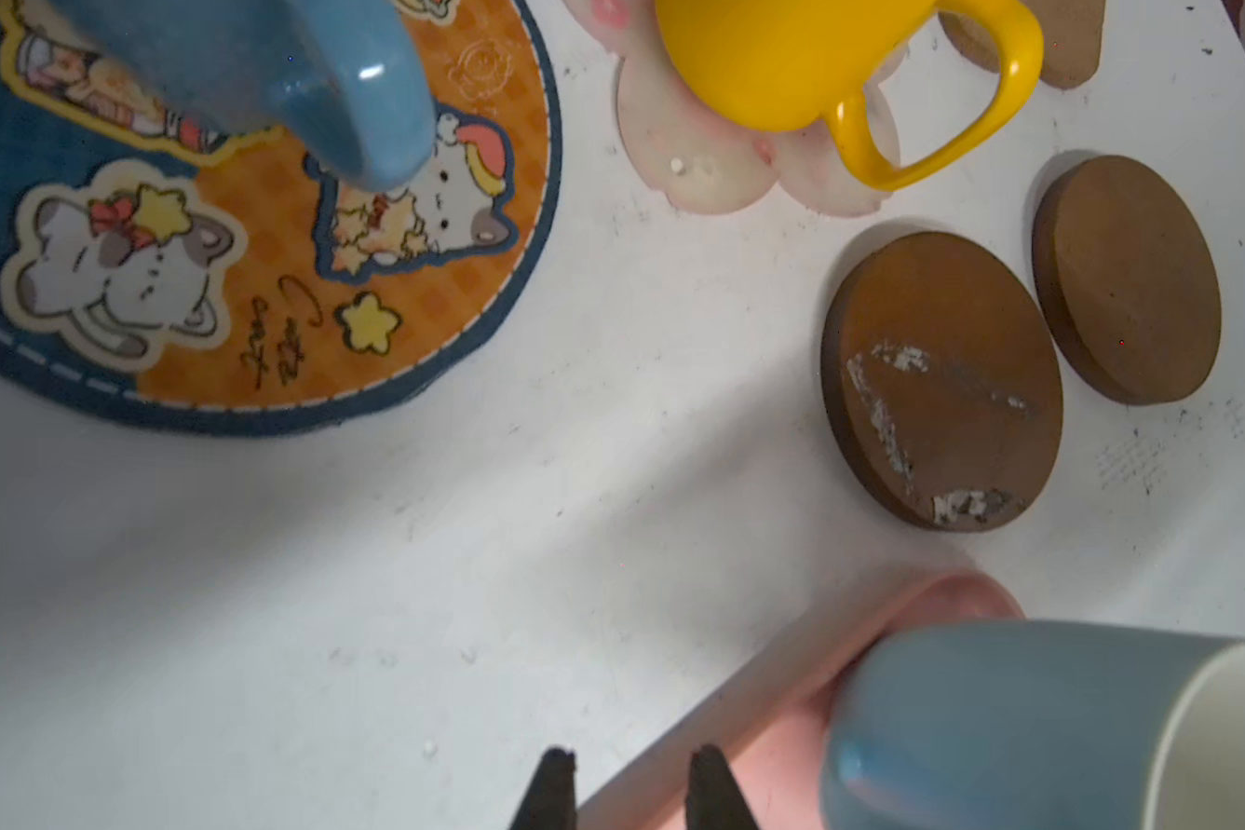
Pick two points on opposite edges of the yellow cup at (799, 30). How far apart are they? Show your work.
Actual size ≈ 11.0 cm
Edge pixels: (660, 30), (1040, 30)
Size in pixels = 1040 - 660 = 380 px
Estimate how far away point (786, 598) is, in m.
0.21
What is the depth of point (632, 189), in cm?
21.6
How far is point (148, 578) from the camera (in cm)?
15.4
